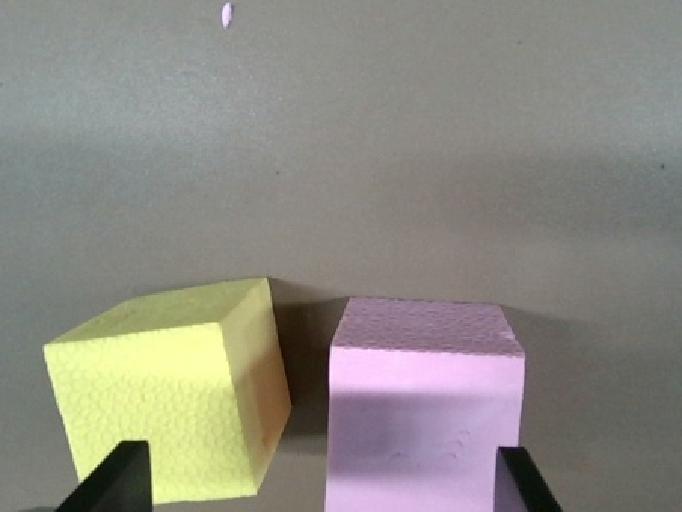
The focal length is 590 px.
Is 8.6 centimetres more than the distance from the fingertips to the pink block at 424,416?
Yes
